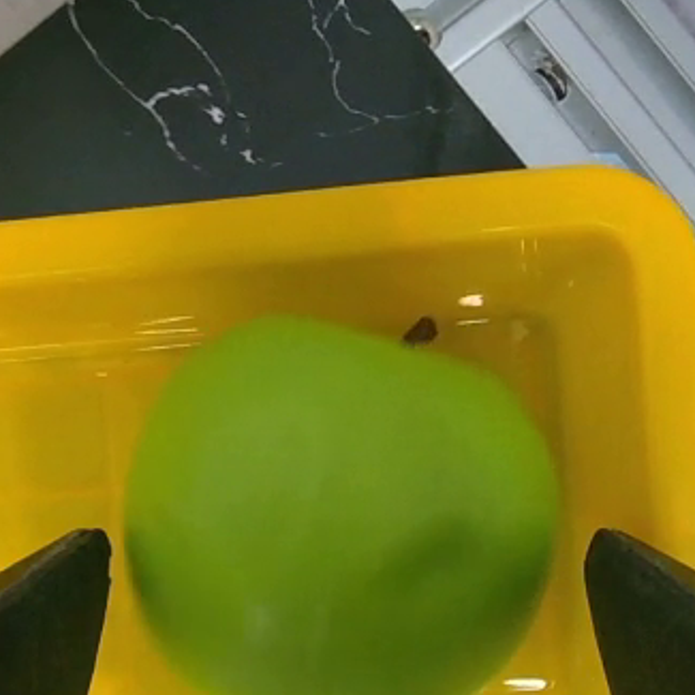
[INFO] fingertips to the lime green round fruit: 0.9 in
